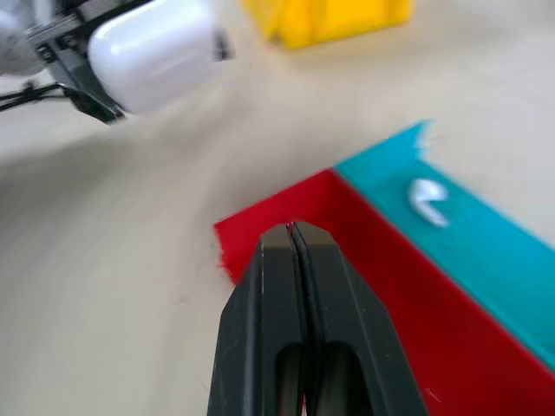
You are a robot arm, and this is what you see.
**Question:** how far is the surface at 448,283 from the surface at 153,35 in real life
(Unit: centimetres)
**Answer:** It comes to 15.7 cm.

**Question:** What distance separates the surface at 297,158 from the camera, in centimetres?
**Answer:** Estimated at 24.8 cm.

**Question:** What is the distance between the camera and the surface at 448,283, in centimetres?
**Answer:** The depth is 15.0 cm.

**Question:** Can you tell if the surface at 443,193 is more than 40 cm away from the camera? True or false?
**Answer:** false

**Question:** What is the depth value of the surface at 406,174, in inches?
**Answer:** 8.5 in or so.

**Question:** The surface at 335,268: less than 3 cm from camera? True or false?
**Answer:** false

